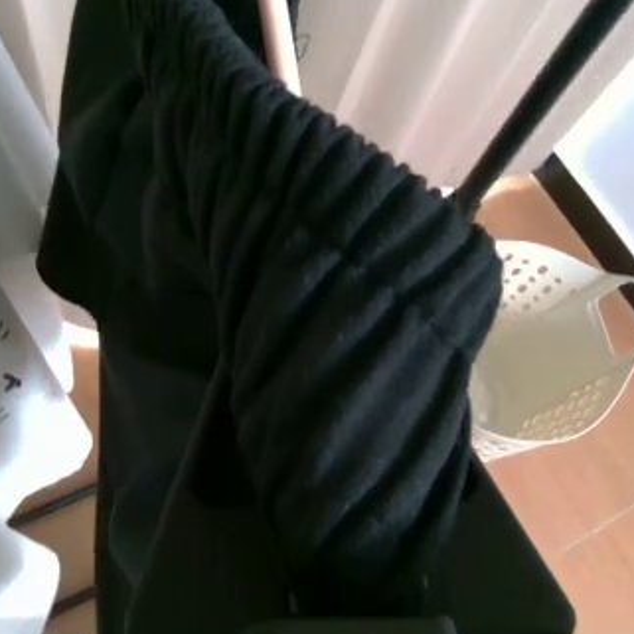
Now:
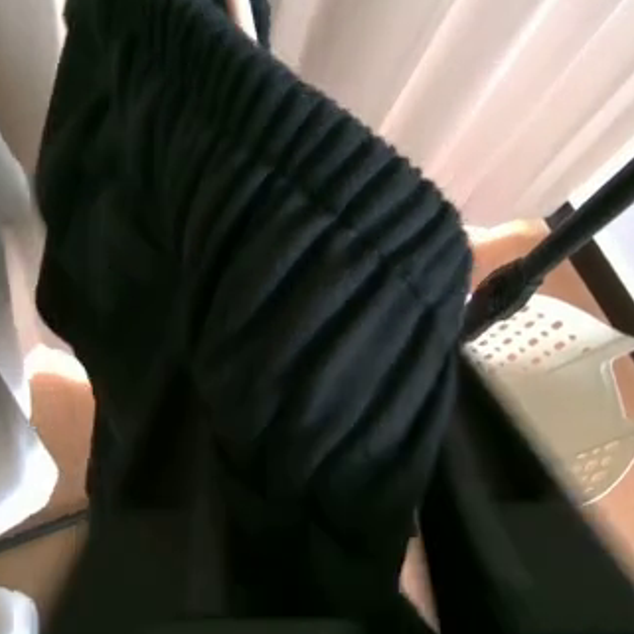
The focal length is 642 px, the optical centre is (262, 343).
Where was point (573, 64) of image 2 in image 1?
[539, 11]
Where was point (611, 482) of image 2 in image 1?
[599, 415]
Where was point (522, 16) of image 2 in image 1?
out of view
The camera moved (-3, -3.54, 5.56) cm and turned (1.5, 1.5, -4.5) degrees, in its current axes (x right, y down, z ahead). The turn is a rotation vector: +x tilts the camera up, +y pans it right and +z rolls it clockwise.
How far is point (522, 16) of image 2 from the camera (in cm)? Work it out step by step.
Match in image 1: out of view, so can't triangulate
Estimated depth ≈ 87.4 cm
